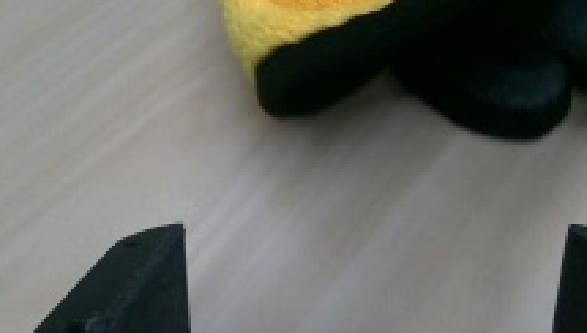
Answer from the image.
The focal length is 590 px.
How far back from the lens is the surface at [582, 315] in centimeters? Return JSON. Answer: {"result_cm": 8.9}
Based on this photo, what's the distance between the surface at [495, 197] and the surface at [582, 315] in centimeters? Return JSON. Answer: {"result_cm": 6.8}
The surface at [91, 230] and the surface at [165, 58]: which of them is farther from the lens? Return JSON. Answer: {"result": "surface at [165, 58]"}
Estimate the distance from the camera to the surface at [544, 28]. Give it in centimeters. Return JSON. Answer: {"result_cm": 17.7}
Determine the distance from the surface at [356, 151] to the surface at [544, 28]. Give it in centimeters. Return JSON. Answer: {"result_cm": 6.8}
In the actual world, the surface at [36, 165] is how far from the surface at [91, 230] in centimeters? Return JSON. Answer: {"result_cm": 3.1}
Quick one: depth of the surface at [495, 197] in centimeters? Return JSON. Answer: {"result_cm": 15.4}
